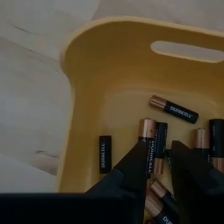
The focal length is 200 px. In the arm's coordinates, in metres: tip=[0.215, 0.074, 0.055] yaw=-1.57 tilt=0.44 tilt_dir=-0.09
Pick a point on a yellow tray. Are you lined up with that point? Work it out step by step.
Yellow tray: pixel (123, 56)
Spot straight below the gripper: (144, 141)
Gap right in the picture ≈ -0.019 m
Gap up in the picture ≈ 0.061 m
Picture right, in the arm's axes = (cos(yaw), sin(yaw)) = (cos(-1.57), sin(-1.57)) = (0.001, -1.000)
Picture up, in the arm's axes = (-sin(yaw), cos(yaw)) = (1.000, 0.001)
Move = gap right × picture right + gap up × picture up = -0.019 × (0.001, -1.000) + 0.061 × (1.000, 0.001) = (0.061, 0.019) m
Goal = tip + move = (0.215, 0.074) + (0.061, 0.019) = (0.276, 0.093) m
Distance to move = √(0.061² + 0.019²) = 0.064 m
Lined up (within 0.02 m)? 0.064 ≥ 0.02, so no
